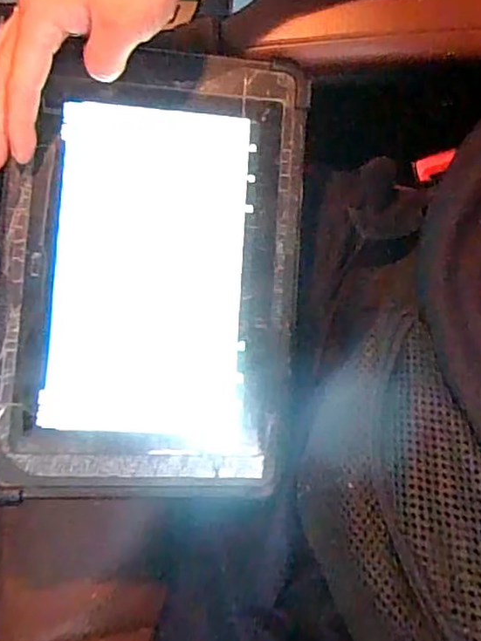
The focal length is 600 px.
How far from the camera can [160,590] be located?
21.01 inches

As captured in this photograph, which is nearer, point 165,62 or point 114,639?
point 165,62

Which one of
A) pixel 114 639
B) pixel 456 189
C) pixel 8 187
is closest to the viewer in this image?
pixel 456 189

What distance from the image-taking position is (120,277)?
442 mm

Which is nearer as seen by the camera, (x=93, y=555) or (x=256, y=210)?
(x=256, y=210)

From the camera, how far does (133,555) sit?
1.740ft

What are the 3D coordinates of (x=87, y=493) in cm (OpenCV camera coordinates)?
(-10.1, 11.0, 42.1)

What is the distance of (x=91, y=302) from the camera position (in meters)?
0.44

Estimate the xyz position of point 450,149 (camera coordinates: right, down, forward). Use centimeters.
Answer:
(20.3, -16.8, 55.8)

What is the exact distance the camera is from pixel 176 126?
0.41 metres

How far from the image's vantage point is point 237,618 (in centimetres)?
42.4

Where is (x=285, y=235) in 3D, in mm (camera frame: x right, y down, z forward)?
(32, -62, 422)

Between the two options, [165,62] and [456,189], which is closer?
[456,189]

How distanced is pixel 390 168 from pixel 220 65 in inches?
7.46

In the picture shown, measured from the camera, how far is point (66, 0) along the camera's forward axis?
1.059ft

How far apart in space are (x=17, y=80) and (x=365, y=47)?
0.26m

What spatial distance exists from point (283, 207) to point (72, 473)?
0.23 meters

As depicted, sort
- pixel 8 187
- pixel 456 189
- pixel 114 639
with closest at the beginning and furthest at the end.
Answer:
pixel 456 189
pixel 8 187
pixel 114 639

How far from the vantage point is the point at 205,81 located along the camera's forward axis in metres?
0.41

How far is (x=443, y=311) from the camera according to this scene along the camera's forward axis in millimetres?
321

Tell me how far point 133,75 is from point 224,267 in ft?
0.49

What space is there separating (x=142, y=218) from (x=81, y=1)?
15.4 centimetres

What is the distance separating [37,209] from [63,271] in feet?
0.18
